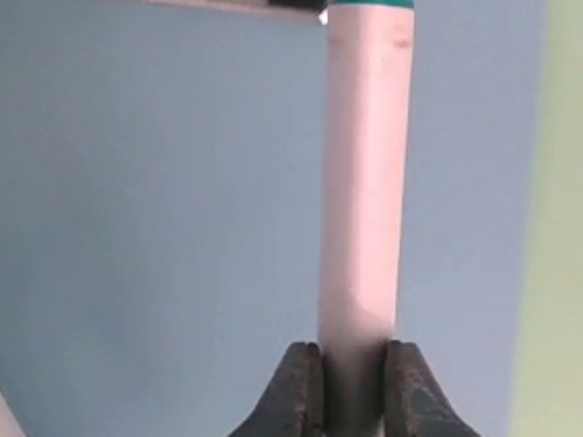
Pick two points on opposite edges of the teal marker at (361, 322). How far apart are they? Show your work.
Actual size ≈ 1.2 cm
Opposite edges: (320, 321), (395, 323)
Size in the image = √((395 - 320)² + (323 - 321)²) = 75 px
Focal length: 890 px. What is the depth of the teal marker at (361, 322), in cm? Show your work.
Distance from the camera = focal length × actual size / size in the image = 890 × 1.2 / 75 = 14.2 cm
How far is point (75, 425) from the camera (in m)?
0.218
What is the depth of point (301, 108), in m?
0.237
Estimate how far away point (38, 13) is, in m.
0.230
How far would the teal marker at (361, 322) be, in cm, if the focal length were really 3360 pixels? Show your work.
Distance from the camera = focal length × actual size / size in the image = 3360 × 1.2 / 75 = 53.8 cm
